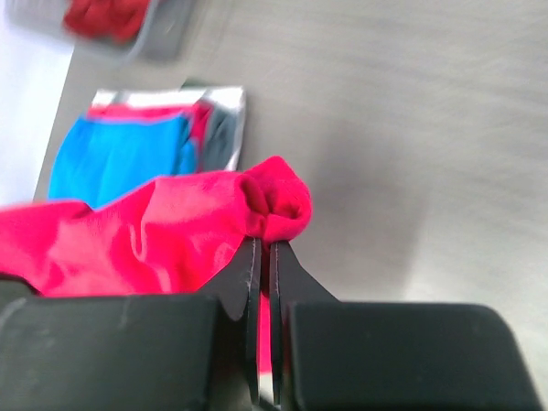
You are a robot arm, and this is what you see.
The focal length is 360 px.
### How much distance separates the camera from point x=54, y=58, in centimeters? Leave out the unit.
60.4

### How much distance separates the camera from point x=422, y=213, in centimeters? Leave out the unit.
34.6

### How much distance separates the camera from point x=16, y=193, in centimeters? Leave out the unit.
66.2

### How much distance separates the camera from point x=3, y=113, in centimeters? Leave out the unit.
58.8

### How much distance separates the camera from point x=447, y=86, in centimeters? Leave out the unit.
33.5

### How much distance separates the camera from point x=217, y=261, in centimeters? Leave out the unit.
15.2

